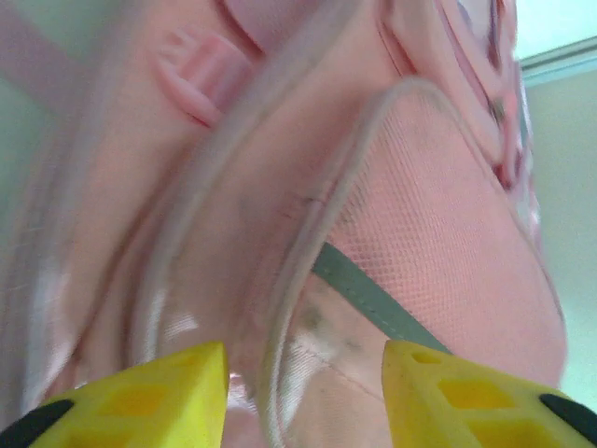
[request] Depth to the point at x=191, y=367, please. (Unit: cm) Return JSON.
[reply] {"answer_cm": 7.7}
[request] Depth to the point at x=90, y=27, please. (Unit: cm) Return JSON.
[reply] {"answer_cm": 16.0}
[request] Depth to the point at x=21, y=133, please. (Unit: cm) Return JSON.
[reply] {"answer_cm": 14.5}
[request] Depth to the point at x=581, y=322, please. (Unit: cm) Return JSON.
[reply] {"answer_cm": 60.7}
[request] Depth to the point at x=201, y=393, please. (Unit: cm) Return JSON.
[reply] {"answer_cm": 7.3}
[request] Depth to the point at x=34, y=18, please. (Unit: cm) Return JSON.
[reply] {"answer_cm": 14.6}
